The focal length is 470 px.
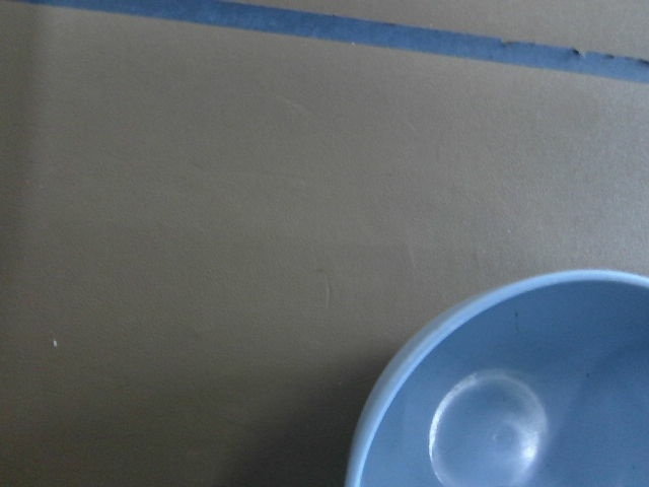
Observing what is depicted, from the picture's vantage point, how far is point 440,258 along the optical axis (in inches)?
7.19

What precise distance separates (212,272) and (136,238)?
3.0 centimetres

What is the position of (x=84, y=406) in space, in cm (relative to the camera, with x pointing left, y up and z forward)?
(8.6, -5.7, 16.9)

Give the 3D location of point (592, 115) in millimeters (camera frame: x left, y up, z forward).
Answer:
(-108, 53, 190)

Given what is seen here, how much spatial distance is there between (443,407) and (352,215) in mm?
78

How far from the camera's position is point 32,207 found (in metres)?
0.168

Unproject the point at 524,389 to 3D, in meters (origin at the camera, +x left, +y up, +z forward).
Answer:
(-0.074, -0.053, 0.175)

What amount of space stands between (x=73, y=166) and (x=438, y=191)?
0.135m

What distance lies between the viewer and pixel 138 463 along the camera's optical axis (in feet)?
0.558

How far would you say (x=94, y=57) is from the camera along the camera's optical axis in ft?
0.561

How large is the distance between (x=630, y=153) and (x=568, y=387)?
9.8 centimetres

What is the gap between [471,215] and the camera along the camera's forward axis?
184 millimetres

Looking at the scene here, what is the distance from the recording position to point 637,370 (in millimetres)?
167

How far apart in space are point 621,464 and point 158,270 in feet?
0.600

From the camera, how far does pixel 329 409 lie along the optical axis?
0.177m

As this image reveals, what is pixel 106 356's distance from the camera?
0.557ft

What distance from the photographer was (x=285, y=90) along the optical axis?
178 millimetres

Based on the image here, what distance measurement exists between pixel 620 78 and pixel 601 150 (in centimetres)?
3.1
